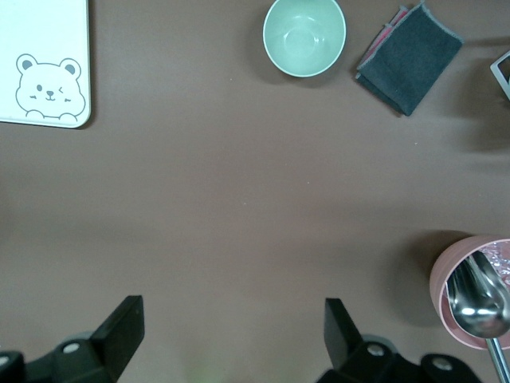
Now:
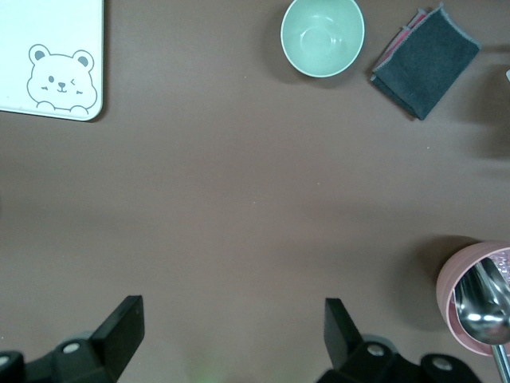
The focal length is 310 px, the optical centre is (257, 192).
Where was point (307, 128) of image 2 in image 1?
[295, 127]
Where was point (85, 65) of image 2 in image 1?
[72, 72]
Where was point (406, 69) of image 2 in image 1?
[390, 66]
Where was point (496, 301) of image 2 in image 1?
[489, 294]
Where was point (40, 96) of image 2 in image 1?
[29, 105]
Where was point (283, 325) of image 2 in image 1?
[278, 325]
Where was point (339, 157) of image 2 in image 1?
[328, 156]
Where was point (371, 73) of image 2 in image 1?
[356, 71]
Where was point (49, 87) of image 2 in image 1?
[37, 96]
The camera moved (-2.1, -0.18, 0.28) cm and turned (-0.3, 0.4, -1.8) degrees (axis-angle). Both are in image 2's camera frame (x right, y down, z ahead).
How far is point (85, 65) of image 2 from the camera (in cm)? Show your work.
Same point in image 1: (72, 72)
Lens distortion: small
With the camera's turn undone = (72, 72) rotated by (0.3, -0.4, 1.8) degrees = (73, 64)
Parallax in x = 73 − 85 = -12 px
Pixels from centre = 73 − 257 = -184 px
Depth = (focal length × move right − pixels from centre × move ahead) / parallax = (310 × (-2.1) − (-184) × 0.28) / (-12) = (-651 − (-51.52)) / (-12) = -599.48 / (-12) = 50.0 cm
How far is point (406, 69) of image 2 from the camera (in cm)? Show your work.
Same point in image 1: (390, 66)
Lens distortion: small
With the camera's turn undone = (390, 66) rotated by (0.3, -0.4, 1.8) degrees = (392, 69)
Parallax in x = 392 − 406 = -14 px
Pixels from centre = 392 − 257 = 135 px
Depth = (focal length × move right − pixels from centre × move ahead) / parallax = (310 × (-2.1) − 135 × 0.28) / (-14) = (-651 − 37.8) / (-14) = -688.8 / (-14) = 49.2 cm
